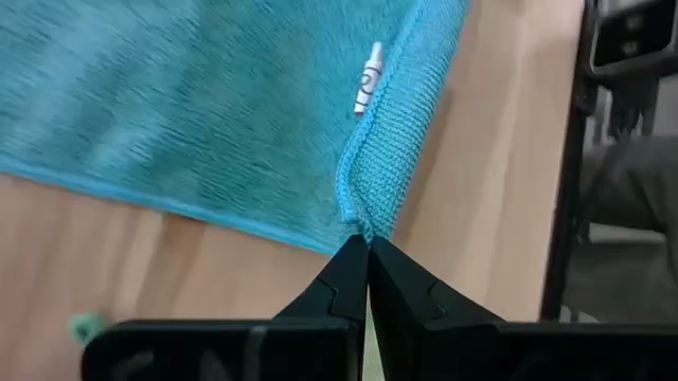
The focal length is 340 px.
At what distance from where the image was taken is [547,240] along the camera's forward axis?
229mm

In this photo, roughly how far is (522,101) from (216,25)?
19.0 centimetres

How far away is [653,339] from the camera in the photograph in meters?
0.035

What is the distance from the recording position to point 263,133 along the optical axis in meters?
0.146

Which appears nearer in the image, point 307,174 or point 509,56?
point 307,174

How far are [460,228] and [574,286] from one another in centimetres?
11.7

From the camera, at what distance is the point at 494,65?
0.212 m

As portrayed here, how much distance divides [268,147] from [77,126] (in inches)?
2.64

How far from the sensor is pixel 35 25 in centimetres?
11.4

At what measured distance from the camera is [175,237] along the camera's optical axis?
13.1 centimetres

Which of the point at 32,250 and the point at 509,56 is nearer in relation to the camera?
the point at 32,250

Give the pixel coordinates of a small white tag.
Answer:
[367, 80]

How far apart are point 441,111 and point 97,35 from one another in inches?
6.28

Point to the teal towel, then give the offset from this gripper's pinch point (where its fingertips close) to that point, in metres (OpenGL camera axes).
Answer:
[212,106], offset (-0.062, 0.054, -0.027)

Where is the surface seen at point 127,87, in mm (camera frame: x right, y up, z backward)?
(-78, 39, -125)

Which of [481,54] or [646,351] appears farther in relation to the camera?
[481,54]

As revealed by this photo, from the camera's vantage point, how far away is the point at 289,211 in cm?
14.9

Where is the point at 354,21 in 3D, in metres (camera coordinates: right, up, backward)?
(0.006, 0.083, -0.165)

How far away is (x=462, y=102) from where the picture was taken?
19.9 cm
